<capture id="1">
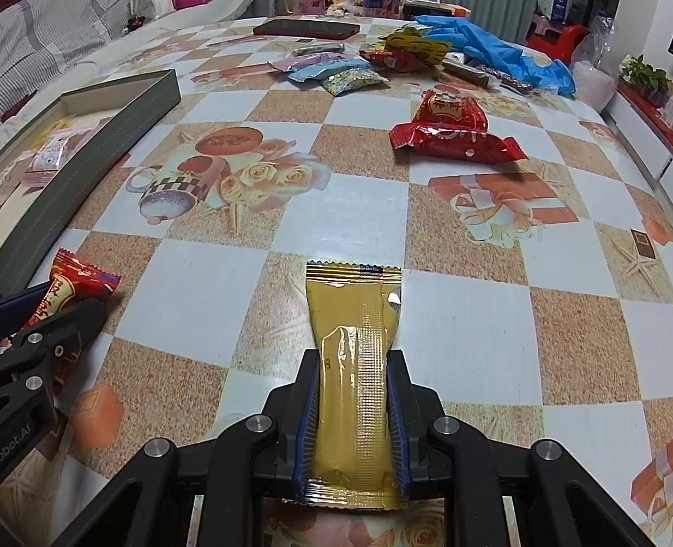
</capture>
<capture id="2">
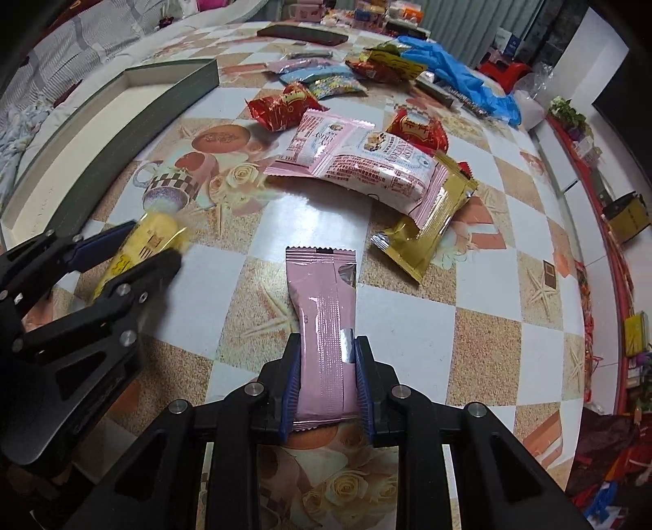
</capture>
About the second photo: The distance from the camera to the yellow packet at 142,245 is 0.117 m.
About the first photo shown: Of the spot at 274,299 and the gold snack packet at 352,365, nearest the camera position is the gold snack packet at 352,365.
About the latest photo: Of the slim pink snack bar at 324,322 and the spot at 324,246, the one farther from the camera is the spot at 324,246.
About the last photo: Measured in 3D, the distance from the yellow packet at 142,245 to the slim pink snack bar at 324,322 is 0.114 m.
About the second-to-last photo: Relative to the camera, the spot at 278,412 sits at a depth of 0.085 m.
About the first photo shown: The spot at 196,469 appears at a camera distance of 0.065 m.
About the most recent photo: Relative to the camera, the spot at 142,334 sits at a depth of 0.114 m.
